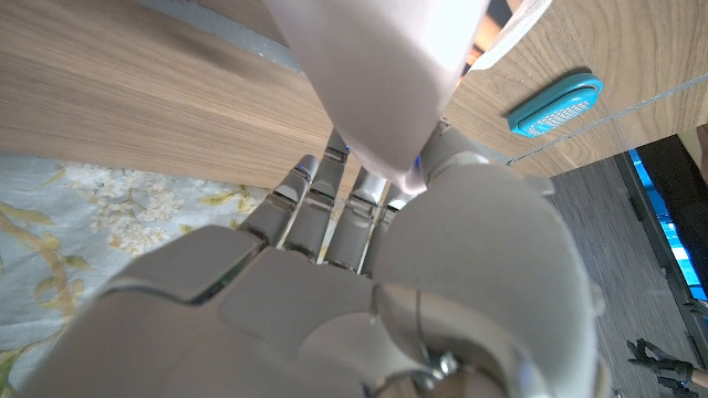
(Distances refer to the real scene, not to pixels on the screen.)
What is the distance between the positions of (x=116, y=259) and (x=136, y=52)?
24.2cm

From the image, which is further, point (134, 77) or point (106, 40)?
point (134, 77)

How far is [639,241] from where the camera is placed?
1320mm

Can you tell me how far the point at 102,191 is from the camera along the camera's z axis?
31.5 centimetres

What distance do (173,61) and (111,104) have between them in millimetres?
90

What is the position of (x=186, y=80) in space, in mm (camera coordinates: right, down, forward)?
(-151, -104, 217)

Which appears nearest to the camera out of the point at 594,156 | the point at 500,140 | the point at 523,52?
the point at 523,52

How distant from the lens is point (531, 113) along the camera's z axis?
298 mm

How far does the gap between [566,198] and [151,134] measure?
1978 millimetres

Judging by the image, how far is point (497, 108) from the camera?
0.314 meters

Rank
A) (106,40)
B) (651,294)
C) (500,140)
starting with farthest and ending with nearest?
(651,294)
(500,140)
(106,40)

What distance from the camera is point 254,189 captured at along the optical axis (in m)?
0.423

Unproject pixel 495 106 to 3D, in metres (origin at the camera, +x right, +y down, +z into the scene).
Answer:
(0.172, -0.118, 0.309)

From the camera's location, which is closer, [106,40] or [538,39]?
[106,40]

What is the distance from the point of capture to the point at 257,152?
1.094 feet

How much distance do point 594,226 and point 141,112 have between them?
2.000m

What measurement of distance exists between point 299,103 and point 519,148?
0.383 m

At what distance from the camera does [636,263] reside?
131.4cm

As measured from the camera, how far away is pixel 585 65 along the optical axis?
0.264m

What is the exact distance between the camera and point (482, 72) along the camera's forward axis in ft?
0.831

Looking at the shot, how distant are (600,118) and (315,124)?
0.427 meters

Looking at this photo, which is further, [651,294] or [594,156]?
[651,294]

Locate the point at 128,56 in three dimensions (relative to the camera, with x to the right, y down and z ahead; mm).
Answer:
(-178, -108, 190)
